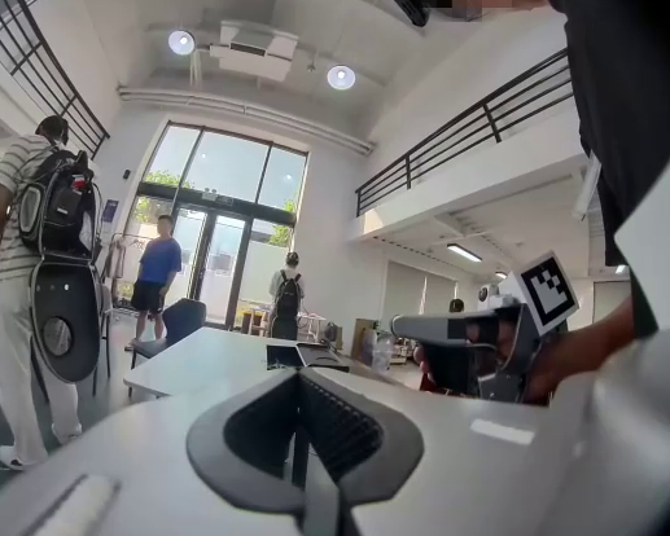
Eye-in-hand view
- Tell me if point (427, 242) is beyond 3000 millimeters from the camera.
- yes
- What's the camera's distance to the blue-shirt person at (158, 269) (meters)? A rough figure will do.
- 1.66 meters
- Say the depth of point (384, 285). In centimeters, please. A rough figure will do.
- 475 centimeters
